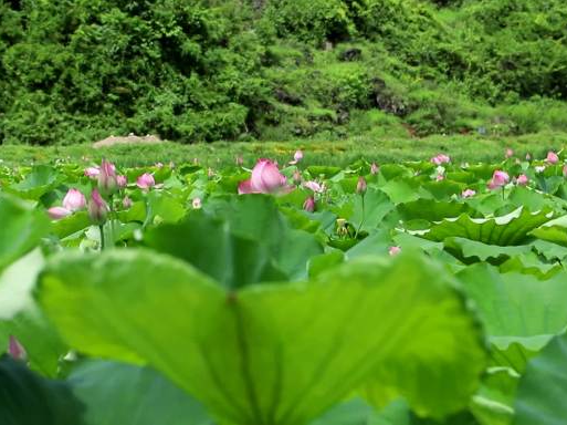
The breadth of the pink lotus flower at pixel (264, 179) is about 0.17m.
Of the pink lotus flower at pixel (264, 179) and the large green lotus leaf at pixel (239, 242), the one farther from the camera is the pink lotus flower.
